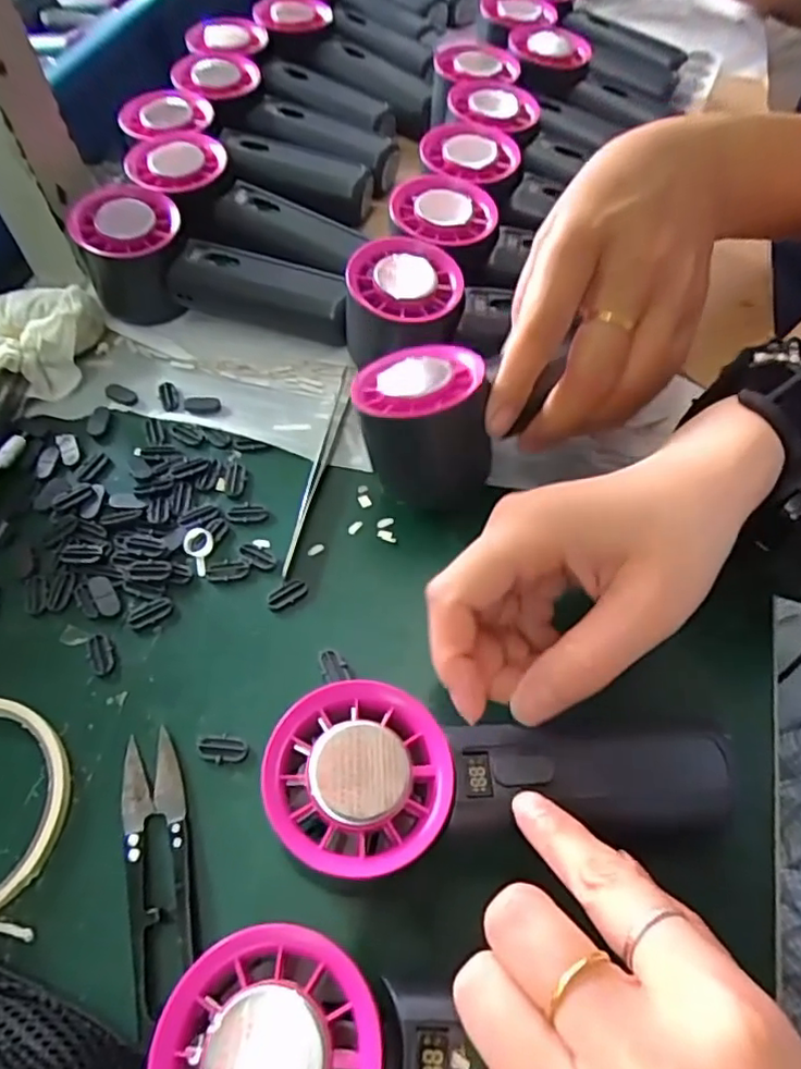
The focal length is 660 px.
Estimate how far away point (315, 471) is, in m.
0.326
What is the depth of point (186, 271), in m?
0.343
